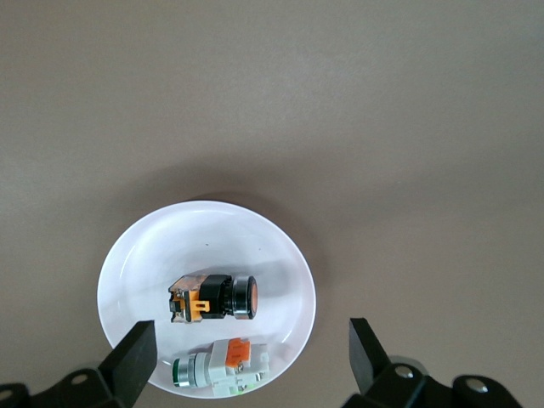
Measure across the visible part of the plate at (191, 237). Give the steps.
Physical size ~ 18.4 cm
Edge pixels: (131, 225), (283, 370)
Size in pixels = sqrt((283 - 131)**2 + (370 - 225)**2) = 210 px
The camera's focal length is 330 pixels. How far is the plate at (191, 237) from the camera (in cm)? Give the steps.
Depth = focal length * physical size / size in pixels = 330 * 18.4 / 210 = 28.9 cm
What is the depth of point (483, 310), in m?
0.31
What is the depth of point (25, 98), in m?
0.26
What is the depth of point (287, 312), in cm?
30.0
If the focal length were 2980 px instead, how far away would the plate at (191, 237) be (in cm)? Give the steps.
Depth = focal length * physical size / size in pixels = 2980 * 18.4 / 210 = 261.1 cm
